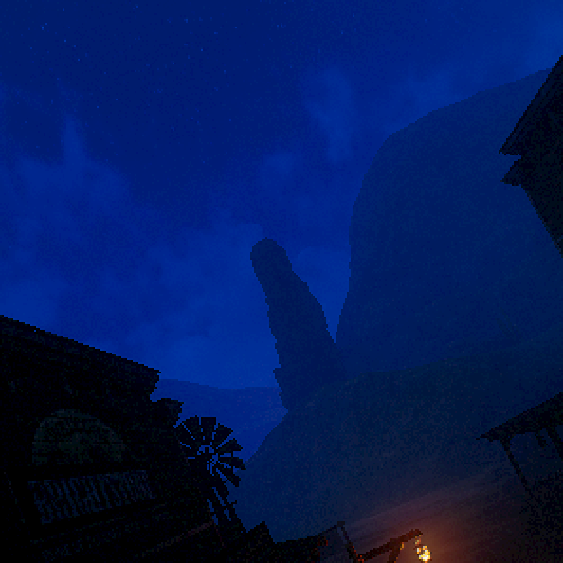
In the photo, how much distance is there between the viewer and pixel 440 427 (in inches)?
2126

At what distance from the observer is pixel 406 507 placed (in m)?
44.0

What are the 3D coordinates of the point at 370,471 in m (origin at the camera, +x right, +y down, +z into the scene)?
(8.55, 18.34, 56.11)

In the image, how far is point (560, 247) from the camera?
22684mm

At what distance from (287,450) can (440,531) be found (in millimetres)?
49499

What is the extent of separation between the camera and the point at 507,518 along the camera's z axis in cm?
2499

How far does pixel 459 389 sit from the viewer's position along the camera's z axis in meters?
56.6

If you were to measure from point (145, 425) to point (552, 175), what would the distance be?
16.4 meters

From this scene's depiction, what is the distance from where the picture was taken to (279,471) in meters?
74.9

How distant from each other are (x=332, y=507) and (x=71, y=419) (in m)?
51.4

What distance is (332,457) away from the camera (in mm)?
62650

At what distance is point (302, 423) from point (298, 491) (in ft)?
36.9

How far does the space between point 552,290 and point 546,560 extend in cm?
6956

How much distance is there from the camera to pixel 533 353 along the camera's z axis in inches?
2416

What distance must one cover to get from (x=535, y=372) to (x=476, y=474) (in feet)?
53.8

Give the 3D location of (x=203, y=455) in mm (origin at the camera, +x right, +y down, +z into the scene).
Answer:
(-2517, 5725, 18916)

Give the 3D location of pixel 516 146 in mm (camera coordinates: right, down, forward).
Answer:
(8197, -4438, 22844)

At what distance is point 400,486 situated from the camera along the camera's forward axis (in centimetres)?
5252
